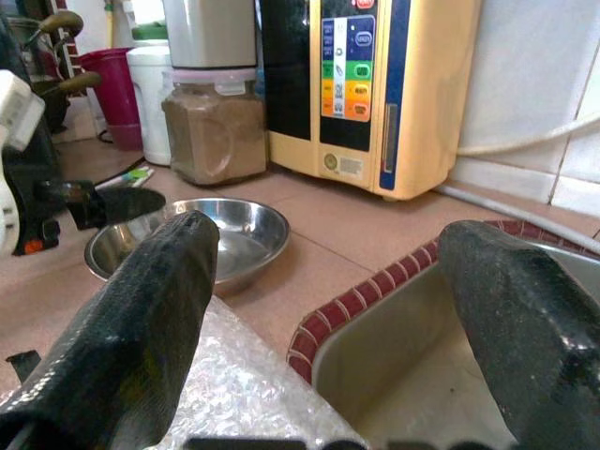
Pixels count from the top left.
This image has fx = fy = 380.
When the spot at pixel (579,382) and the spot at pixel (270,189) are compared by distance to the camera, the closer is the spot at pixel (579,382).
In the real scene, the spot at pixel (350,238) and the spot at pixel (48,220) are separated by 250 mm, point to point.
In camera coordinates, the spot at pixel (413,402) has a depth of 356 mm.
Straight-line distance, the spot at pixel (270,189) to the spot at pixel (477,337): 415 mm.
The spot at pixel (132,27) sits 534 mm from the camera.
